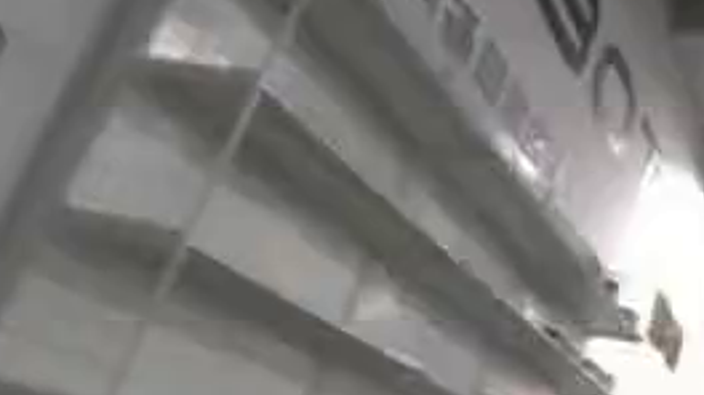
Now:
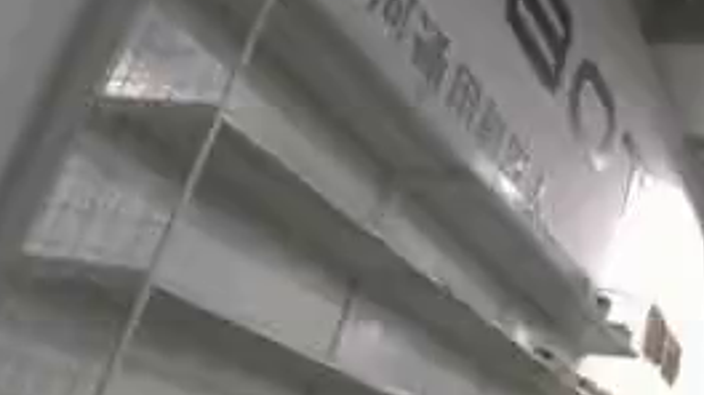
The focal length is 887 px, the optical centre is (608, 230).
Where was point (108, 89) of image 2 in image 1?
[151, 50]
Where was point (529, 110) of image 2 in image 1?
[552, 91]
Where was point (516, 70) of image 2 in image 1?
[542, 51]
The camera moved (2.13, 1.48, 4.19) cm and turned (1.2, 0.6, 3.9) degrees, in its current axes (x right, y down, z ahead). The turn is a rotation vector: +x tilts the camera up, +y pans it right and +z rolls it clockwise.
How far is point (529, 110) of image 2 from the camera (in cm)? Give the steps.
Match in image 1: (552, 91)
Lens distortion: small
Corrected for the turn = (552, 91) rotated by (-1.2, -0.6, -3.9) degrees = (534, 114)
Disparity in x = 534 - 529 = 5 px, too small to triangulate
Depth by eye ≈ 362.9 cm
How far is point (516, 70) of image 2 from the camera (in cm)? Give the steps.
Match in image 1: (542, 51)
Lens distortion: small
Corrected for the turn = (542, 51) rotated by (-1.2, -0.6, -3.9) degrees = (522, 75)
Disparity in x = 522 - 516 = 6 px, too small to triangulate
Depth by eye ≈ 349.4 cm
